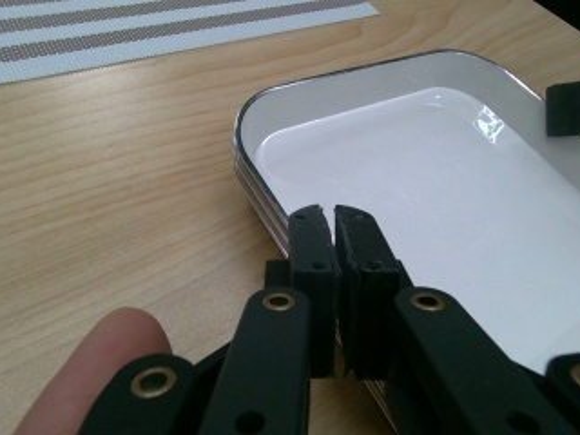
Does the gap between the lens and point x=49, y=153 exceed 20 cm? Answer: no
Of point x=490, y=154 and point x=292, y=243, which is a longer way from the camera? Answer: point x=490, y=154
distance camera point x=211, y=189
(in centimeters) Answer: around 15.8 cm
I want to know how far point x=49, y=153 is from point x=185, y=49. (in centimeters) Answer: around 9.1 cm
Depth comparison between point x=211, y=53 and point x=571, y=115: which is farther? Answer: point x=211, y=53
How distant is point x=211, y=53 from point x=292, y=243, in centimeters? Answer: around 15.9 cm
